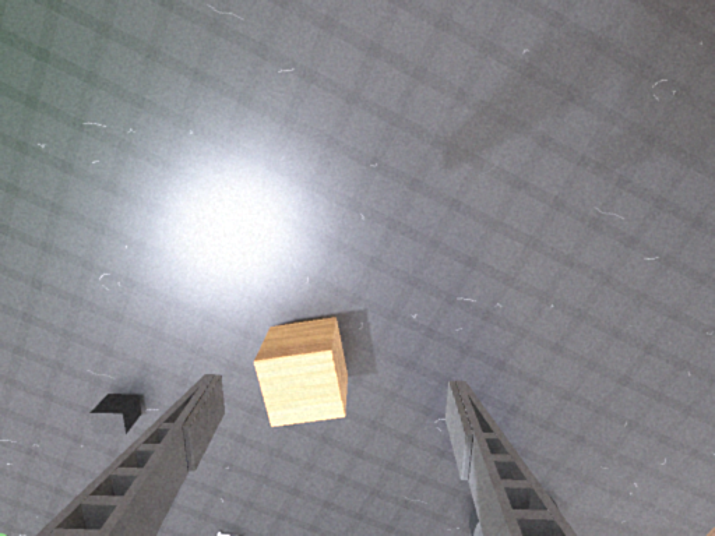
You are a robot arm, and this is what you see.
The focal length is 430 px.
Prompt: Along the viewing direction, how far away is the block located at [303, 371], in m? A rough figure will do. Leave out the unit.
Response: 0.32

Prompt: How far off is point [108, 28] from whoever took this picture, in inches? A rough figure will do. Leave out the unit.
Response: 12

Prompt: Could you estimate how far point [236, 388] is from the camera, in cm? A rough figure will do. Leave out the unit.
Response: 39

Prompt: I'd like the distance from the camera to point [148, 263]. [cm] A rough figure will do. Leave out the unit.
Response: 36

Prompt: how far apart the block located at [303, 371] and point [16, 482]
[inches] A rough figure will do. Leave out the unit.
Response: 14

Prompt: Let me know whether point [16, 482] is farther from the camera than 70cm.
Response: No

